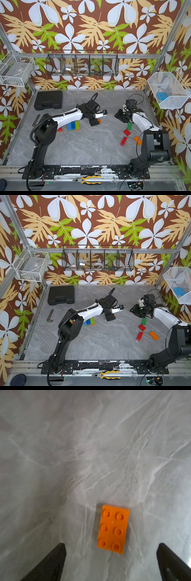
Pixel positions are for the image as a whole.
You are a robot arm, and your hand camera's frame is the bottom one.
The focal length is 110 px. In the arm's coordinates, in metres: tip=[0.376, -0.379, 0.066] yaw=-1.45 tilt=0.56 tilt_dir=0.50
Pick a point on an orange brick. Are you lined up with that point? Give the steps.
Orange brick: at (113, 528)
Spot straight below the gripper: (117, 536)
Gap right in the picture ≈ -0.005 m
Gap up in the picture ≈ 0.007 m
Picture right, in the arm's axes = (cos(yaw), sin(yaw)) = (cos(-1.45), sin(-1.45)) = (0.121, -0.993)
Picture up, in the arm's axes = (-sin(yaw), cos(yaw)) = (0.993, 0.121)
Move = gap right × picture right + gap up × picture up = -0.005 × (0.121, -0.993) + 0.007 × (0.993, 0.121) = (0.006, 0.006) m
New position = tip + move = (0.376, -0.379) + (0.006, 0.006) = (0.382, -0.373) m
Distance to move = √(0.006² + 0.006²) = 0.008 m
Lined up (within 0.02 m)? 0.008 < 0.02, so yes
